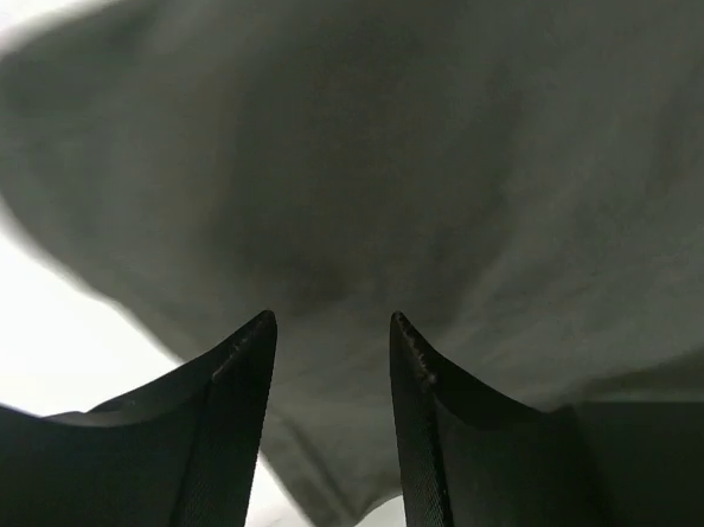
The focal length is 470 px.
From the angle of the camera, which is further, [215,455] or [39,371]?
[39,371]

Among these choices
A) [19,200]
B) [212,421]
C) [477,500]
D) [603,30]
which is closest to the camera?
[477,500]

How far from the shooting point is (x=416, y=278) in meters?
0.17

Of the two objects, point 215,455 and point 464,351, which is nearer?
point 215,455

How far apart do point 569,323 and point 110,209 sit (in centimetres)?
17.7

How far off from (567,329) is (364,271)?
0.282 ft

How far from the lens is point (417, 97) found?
0.453 feet

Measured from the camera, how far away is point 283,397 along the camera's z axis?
198 mm

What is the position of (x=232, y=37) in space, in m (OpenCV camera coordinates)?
(-0.033, -0.063, 0.128)

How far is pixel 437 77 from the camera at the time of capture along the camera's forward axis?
135 mm

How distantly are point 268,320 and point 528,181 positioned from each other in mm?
94

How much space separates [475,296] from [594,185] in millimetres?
56

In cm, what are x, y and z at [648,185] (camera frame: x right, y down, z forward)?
(9.8, -2.6, 15.3)

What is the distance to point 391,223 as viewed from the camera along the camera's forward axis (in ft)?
0.53

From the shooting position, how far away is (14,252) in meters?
0.17

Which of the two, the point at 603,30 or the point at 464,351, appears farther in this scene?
the point at 464,351

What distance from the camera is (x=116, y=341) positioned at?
196 millimetres

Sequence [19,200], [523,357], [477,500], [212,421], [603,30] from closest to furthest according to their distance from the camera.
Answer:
[477,500], [212,421], [603,30], [19,200], [523,357]

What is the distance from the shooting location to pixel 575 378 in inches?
7.74

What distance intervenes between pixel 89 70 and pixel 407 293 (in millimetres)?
126

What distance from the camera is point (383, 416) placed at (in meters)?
0.21

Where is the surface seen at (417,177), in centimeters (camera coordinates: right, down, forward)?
(2.1, -2.8, 15.2)

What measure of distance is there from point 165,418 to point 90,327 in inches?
5.91
